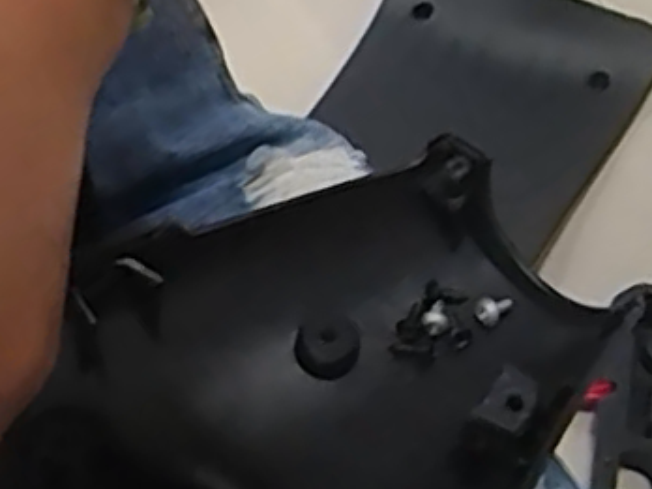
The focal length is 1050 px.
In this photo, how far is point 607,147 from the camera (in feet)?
3.438

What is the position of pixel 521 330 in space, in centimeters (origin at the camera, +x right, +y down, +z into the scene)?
(5.8, 2.5, 30.5)

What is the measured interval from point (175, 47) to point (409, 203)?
0.119 m

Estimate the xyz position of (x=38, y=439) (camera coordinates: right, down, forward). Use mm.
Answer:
(-76, 52, 282)

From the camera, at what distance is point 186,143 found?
0.353m

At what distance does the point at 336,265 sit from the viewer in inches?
11.98

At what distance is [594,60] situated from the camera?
3.436ft

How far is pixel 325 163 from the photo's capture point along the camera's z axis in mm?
357

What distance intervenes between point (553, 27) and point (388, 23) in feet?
0.568

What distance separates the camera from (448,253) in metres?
0.309

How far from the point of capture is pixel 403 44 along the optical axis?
111.6 centimetres

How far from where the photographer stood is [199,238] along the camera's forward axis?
0.287 metres

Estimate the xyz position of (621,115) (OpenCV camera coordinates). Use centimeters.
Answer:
(29.5, -12.9, 103.9)

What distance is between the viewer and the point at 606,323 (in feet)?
0.964
